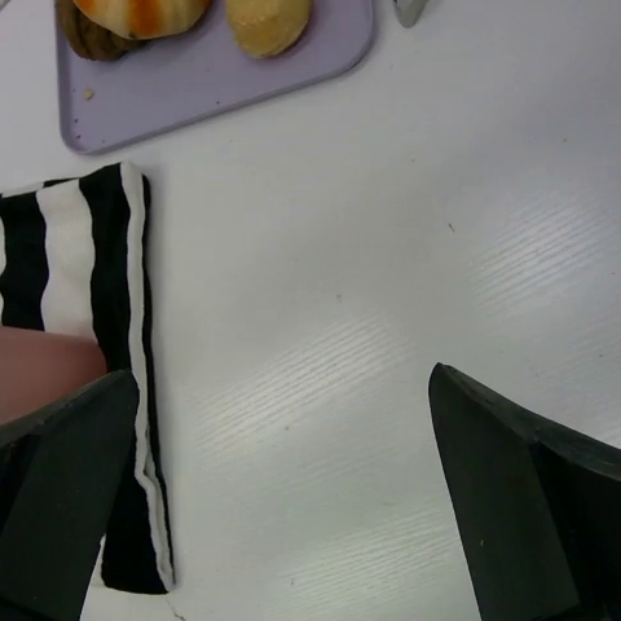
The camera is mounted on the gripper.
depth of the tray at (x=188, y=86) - 43 centimeters.
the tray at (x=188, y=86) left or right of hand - Left.
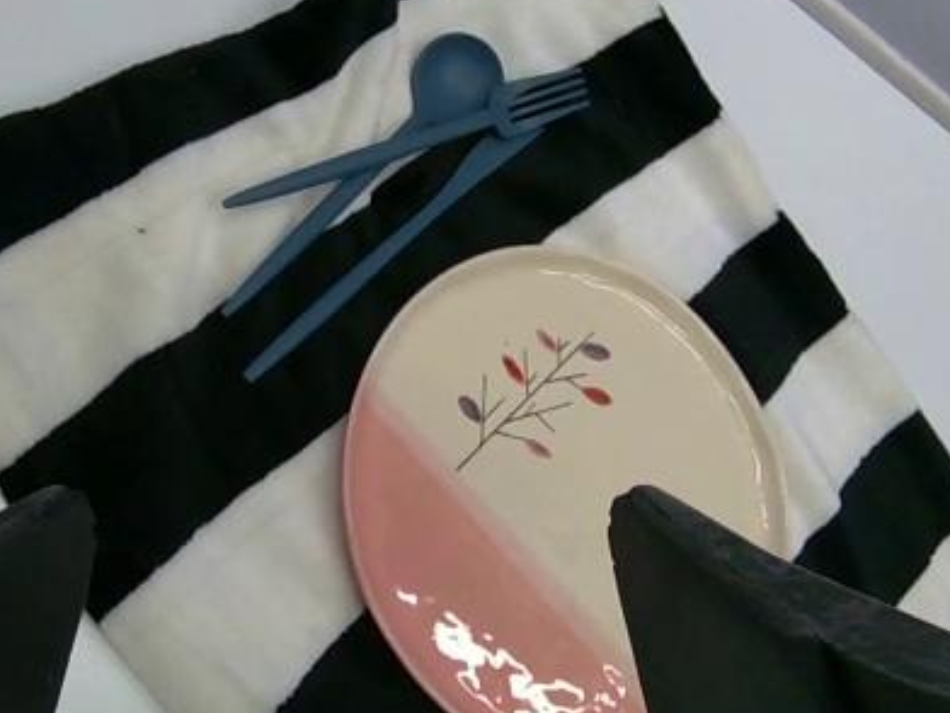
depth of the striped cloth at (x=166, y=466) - 33 centimeters.
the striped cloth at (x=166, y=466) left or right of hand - Left.
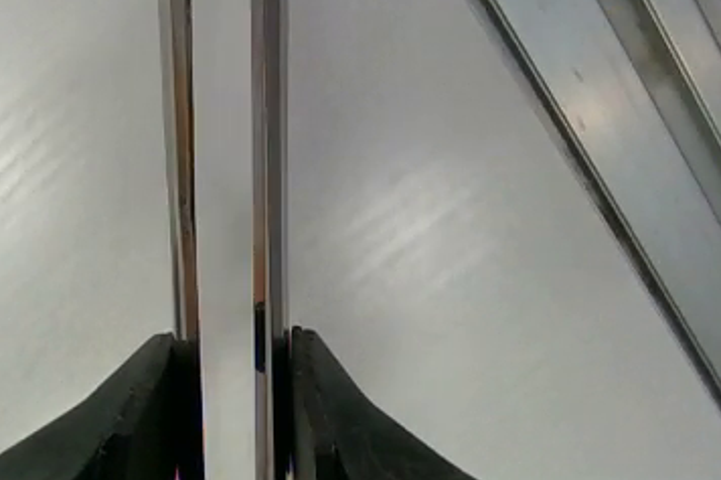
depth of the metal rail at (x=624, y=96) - 18 centimeters.
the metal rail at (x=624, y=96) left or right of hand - Right.
